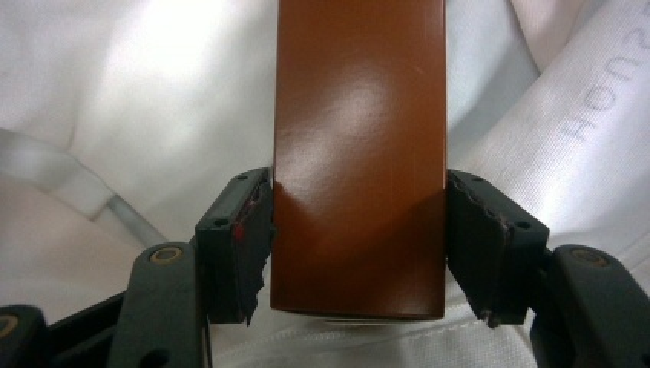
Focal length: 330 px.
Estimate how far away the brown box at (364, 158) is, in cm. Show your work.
True size ≈ 4.5 cm
Edge pixels: (275, 157), (443, 159)
Size in the image = √((443 − 275)² + (159 − 157)²) = 168 px
Distance from the camera = focal length × true size ÷ size in the image = 330 × 4.5 ÷ 168 = 8.8 cm
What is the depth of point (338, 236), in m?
0.088
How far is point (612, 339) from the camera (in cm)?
4.9
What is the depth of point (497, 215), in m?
0.074
